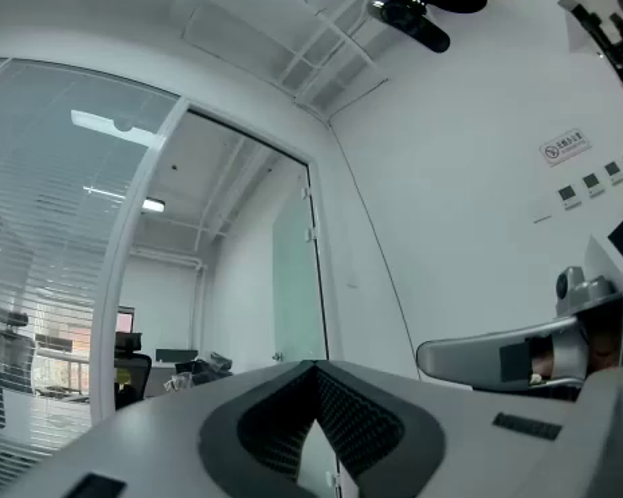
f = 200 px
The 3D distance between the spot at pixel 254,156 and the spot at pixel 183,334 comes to 3.7 meters.
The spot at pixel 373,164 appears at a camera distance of 1.4 meters.
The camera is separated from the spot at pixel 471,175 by 0.8 meters.
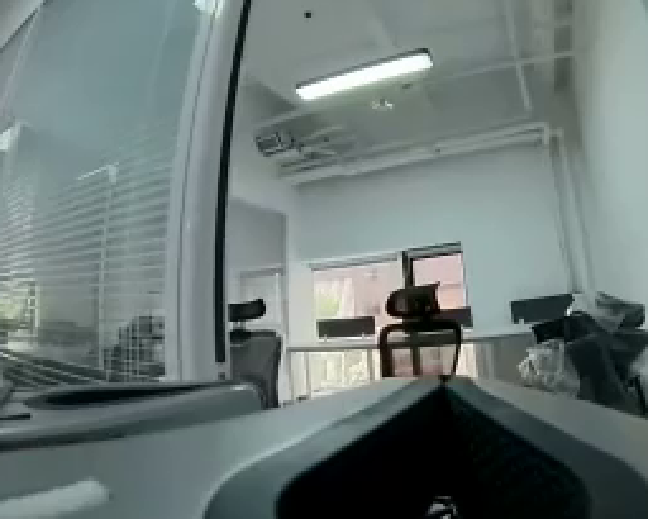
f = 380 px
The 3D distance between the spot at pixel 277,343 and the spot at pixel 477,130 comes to 3.2 meters.
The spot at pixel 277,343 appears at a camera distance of 2.4 meters.
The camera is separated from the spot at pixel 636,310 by 1.7 meters.
